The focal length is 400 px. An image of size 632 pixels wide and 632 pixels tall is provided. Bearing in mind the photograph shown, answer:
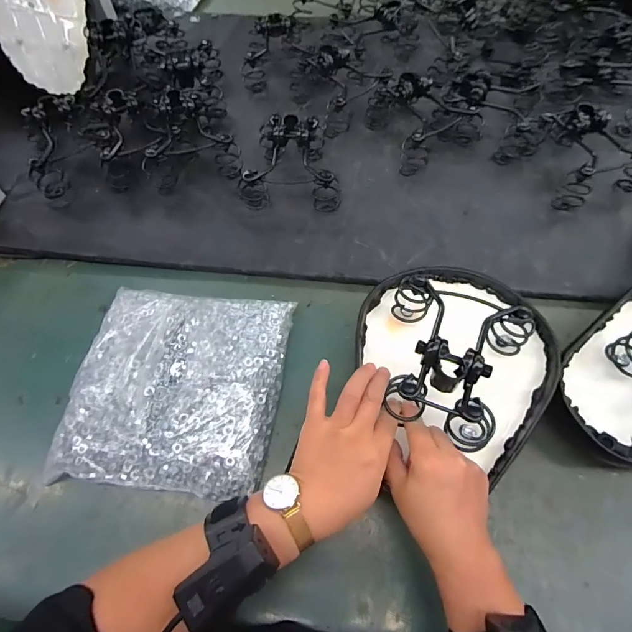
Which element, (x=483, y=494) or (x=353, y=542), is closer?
(x=483, y=494)

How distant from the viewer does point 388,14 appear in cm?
72.7

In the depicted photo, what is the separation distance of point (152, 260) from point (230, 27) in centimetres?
62.2

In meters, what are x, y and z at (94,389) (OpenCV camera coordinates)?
(-0.265, 0.087, 0.474)

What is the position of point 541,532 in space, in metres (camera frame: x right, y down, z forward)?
(0.241, 0.231, 0.423)

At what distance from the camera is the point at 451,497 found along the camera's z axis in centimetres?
33.3

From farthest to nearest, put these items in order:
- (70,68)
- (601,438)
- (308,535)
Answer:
(70,68)
(601,438)
(308,535)

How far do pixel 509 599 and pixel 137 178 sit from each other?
2.330 ft

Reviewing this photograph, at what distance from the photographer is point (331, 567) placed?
0.408 metres

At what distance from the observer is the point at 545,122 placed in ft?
2.043

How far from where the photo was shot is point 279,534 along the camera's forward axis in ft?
1.016

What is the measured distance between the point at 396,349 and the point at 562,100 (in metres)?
0.573

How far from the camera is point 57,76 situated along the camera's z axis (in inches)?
27.77

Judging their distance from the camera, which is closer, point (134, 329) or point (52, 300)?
point (134, 329)

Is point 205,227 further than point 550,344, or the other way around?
point 205,227

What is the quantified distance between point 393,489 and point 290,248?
0.358 meters

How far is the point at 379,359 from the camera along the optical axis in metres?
0.454

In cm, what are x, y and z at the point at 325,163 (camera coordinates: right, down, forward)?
(1.6, -25.7, 66.9)

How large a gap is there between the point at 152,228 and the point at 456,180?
0.484 m

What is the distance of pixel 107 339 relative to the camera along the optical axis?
1.665 feet

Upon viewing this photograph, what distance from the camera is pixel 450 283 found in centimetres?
51.6

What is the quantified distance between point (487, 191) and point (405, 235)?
16.0cm

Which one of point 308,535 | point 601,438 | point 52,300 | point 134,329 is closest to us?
point 308,535
